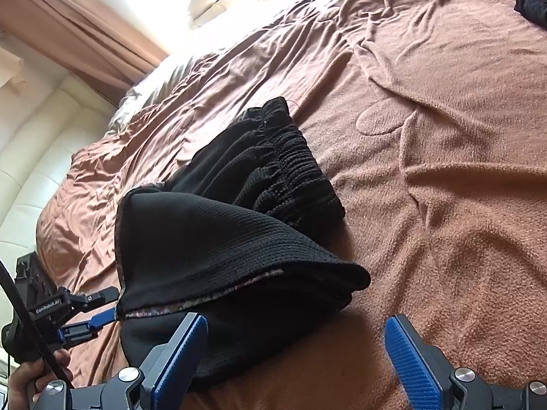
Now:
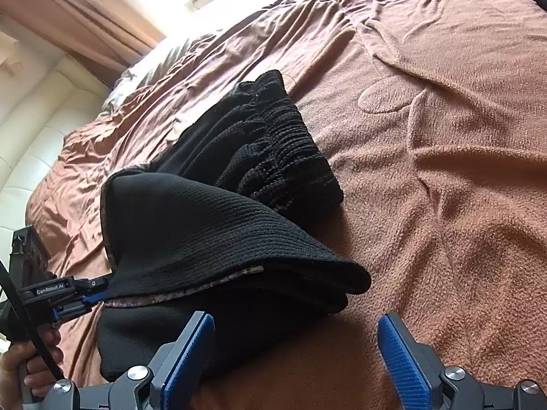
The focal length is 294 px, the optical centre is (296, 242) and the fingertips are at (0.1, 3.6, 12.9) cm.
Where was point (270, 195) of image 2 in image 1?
[282, 213]
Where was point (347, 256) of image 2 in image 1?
[350, 261]
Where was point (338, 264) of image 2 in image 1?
[344, 266]
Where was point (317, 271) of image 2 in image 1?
[327, 272]
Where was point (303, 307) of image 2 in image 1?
[314, 306]
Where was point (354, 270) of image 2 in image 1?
[357, 271]
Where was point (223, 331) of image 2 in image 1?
[246, 328]
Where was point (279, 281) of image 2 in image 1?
[296, 281]
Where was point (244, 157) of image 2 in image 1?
[257, 179]
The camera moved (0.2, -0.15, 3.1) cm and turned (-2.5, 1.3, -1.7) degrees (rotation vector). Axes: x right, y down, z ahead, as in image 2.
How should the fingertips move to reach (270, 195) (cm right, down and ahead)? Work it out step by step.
Match in image 1: (282, 213)
Lens distortion: small
With the camera's turn undone = (282, 213) rotated by (2.5, -1.3, 1.7) degrees = (276, 199)
Parallax in x = 276 - 270 = 6 px, too small to triangulate
Depth ≈ 18.2 cm
Right of the camera = (x - centre x) * depth / focal length = (270 - 296) * 18.2 / 294 = -1.6 cm
Down from the camera = (y - centre y) * depth / focal length = (195 - 242) * 18.2 / 294 = -2.9 cm
From the fingertips = (right, down, depth) - fingertips = (-1.6, -2.9, 18.2) - (0.1, 3.6, 12.9) = (-1.7, -6.5, 5.3) cm
Between the fingers? no
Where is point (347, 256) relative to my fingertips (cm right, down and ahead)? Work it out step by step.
Match in image 1: (350, 261)
Lens distortion: small
With the camera's turn undone = (350, 261) rotated by (2.5, -1.3, 1.7) degrees = (343, 250)
Parallax in y = 250 - 256 = -6 px, too small to triangulate
Depth ≈ 17.8 cm
Right of the camera = (x - centre x) * depth / focal length = (347 - 296) * 17.8 / 294 = 3.1 cm
Down from the camera = (y - centre y) * depth / focal length = (256 - 242) * 17.8 / 294 = 0.8 cm
From the fingertips = (right, down, depth) - fingertips = (3.1, 0.8, 17.8) - (0.1, 3.6, 12.9) = (3.0, -2.8, 4.9) cm
Between the fingers? no
